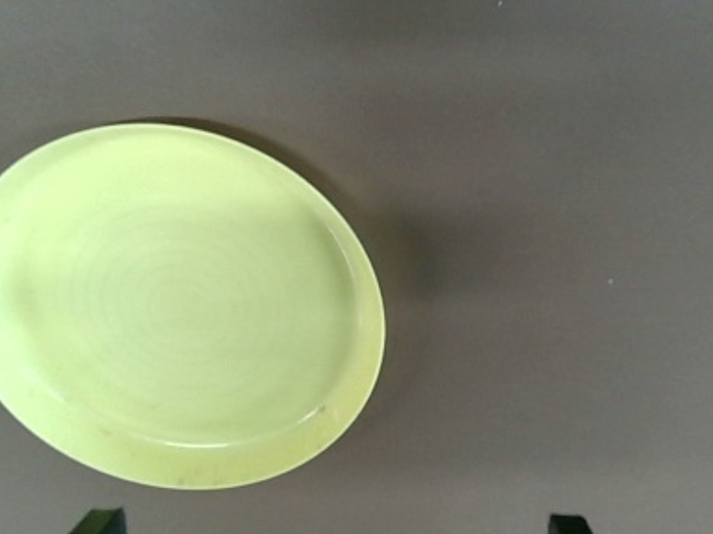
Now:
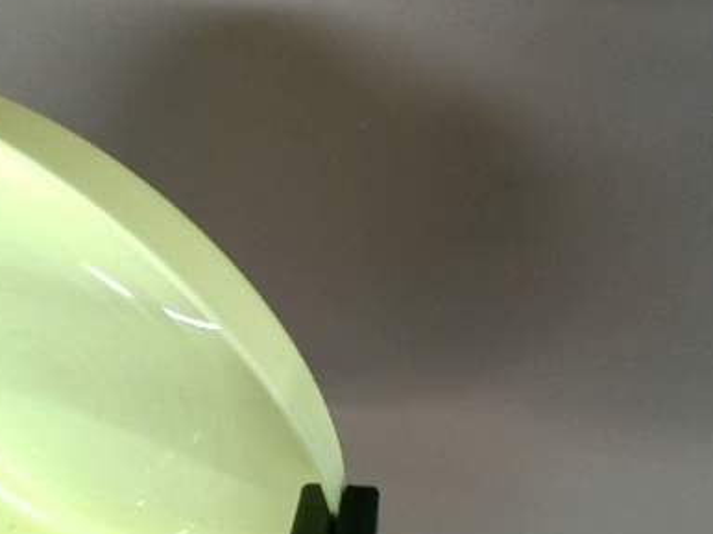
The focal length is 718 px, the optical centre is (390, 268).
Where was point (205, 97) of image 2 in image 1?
[11, 74]
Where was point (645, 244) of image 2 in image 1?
[464, 152]
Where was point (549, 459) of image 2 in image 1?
[427, 396]
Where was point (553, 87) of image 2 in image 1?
[345, 10]
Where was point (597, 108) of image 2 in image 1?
[390, 24]
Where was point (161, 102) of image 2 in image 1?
out of view
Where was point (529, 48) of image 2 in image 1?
out of view
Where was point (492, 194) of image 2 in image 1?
[312, 128]
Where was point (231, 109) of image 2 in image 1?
[40, 83]
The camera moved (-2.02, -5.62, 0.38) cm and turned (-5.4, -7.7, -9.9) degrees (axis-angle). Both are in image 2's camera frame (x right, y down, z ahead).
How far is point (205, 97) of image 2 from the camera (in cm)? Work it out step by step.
Match in image 1: (11, 74)
Lens distortion: small
Corrected for the turn = (11, 74) rotated by (5.4, 7.7, 9.9) degrees = (159, -41)
Parallax in y = -41 − 97 = -138 px
Pixels from centre = -41 − 268 = -309 px
Depth = (focal length × move down − pixels from centre × move ahead) ÷ parallax = (718 × (-5.62) − (-309) × 0.38) ÷ (-138) = (-4035.16 − (-117.42)) ÷ (-138) = -3917.74 ÷ (-138) = 28.4 cm
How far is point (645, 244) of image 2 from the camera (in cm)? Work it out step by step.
Match in image 1: (464, 152)
Lens distortion: small
Corrected for the turn = (464, 152) rotated by (5.4, 7.7, 9.9) degrees = (591, 101)
Parallax in y = 101 − 244 = -143 px
Pixels from centre = 101 − 268 = -167 px
Depth = (focal length × move down − pixels from centre × move ahead) ÷ parallax = (718 × (-5.62) − (-167) × 0.38) ÷ (-143) = (-4035.16 − (-63.46)) ÷ (-143) = -3971.7 ÷ (-143) = 27.8 cm
